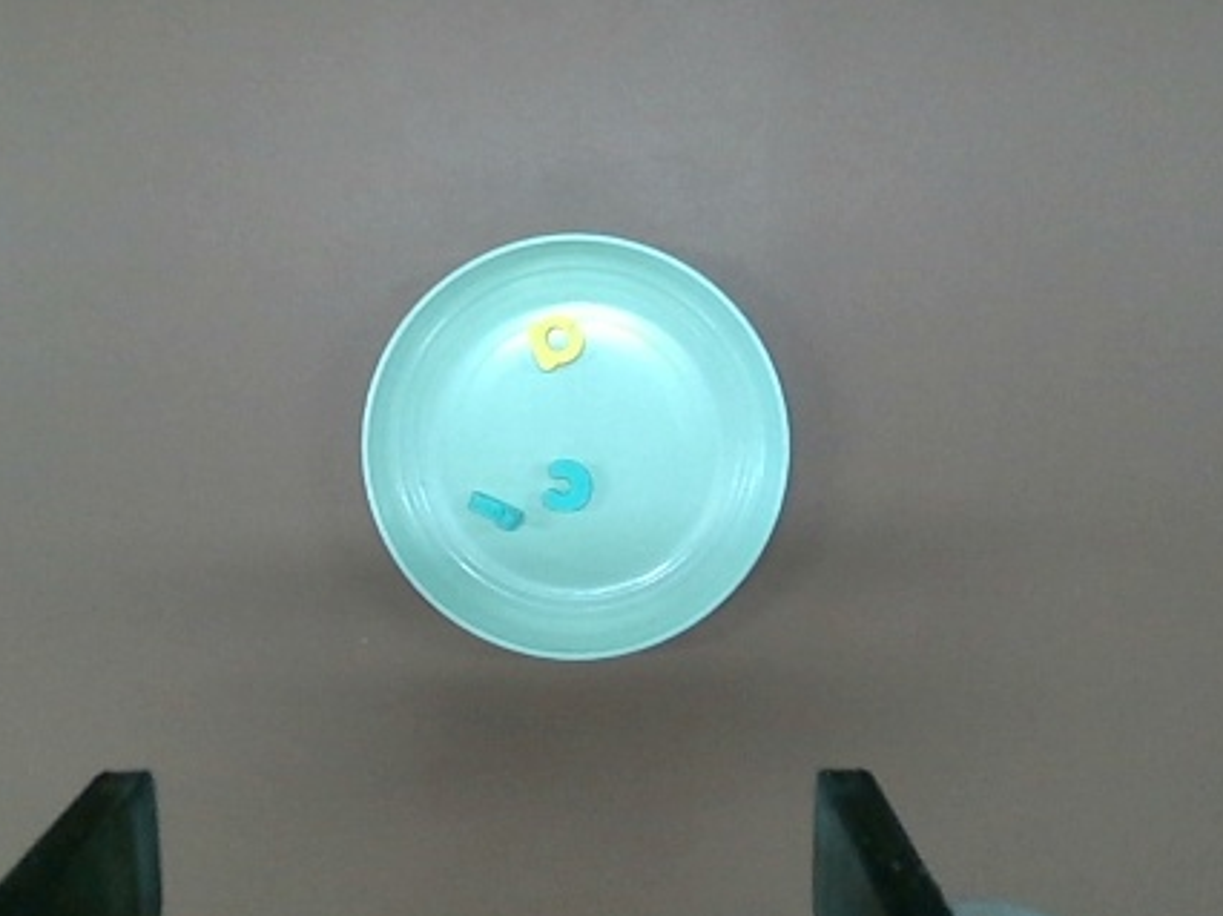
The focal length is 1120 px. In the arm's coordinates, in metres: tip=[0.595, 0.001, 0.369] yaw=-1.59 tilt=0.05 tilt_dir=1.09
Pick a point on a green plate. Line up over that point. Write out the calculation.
Green plate: at (572, 440)
Spot straight below the gripper: (578, 453)
Gap right in the picture ≈ -0.003 m
Gap up in the picture ≈ 0.006 m
Picture right, in the arm's axes = (cos(yaw), sin(yaw)) = (cos(-1.59), sin(-1.59)) = (-0.019, -1.000)
Picture up, in the arm's axes = (-sin(yaw), cos(yaw)) = (1.000, -0.019)
Move = gap right × picture right + gap up × picture up = -0.003 × (-0.019, -1.000) + 0.006 × (1.000, -0.019) = (0.006, 0.003) m
Target = tip + move = (0.595, 0.001) + (0.006, 0.003) = (0.601, 0.004) m
Distance to move = √(0.006² + 0.003²) = 0.007 m
Already lined up (within 0.02 m)? 0.007 < 0.02, so yes
